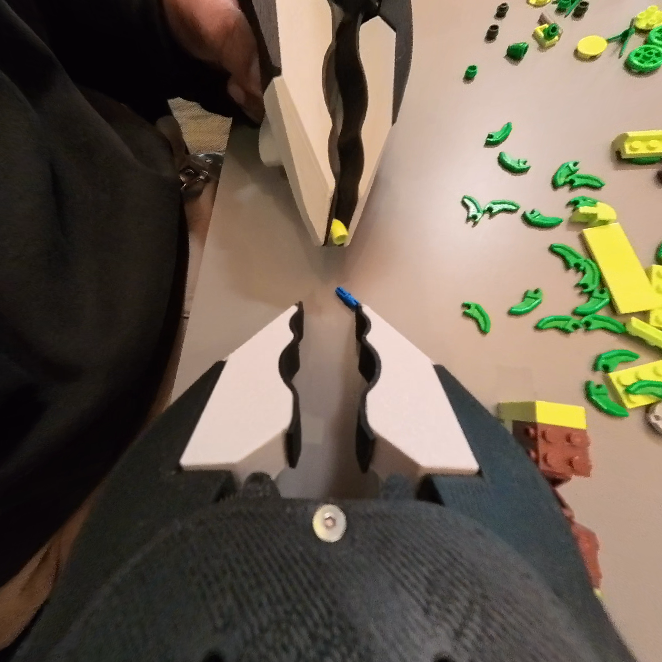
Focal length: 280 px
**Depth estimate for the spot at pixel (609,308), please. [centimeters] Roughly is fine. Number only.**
14

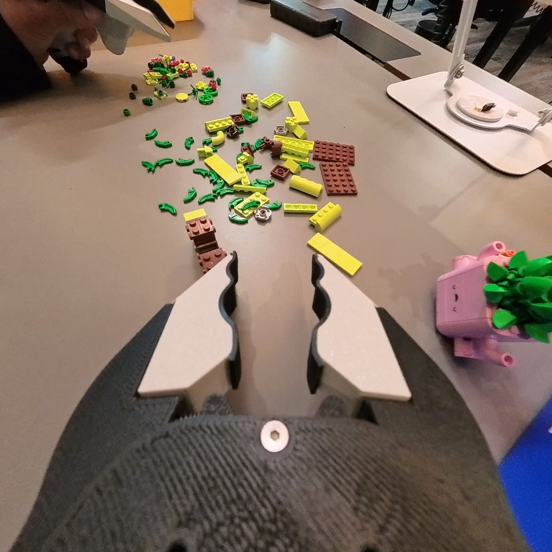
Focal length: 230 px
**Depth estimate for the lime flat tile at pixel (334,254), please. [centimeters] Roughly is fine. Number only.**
20

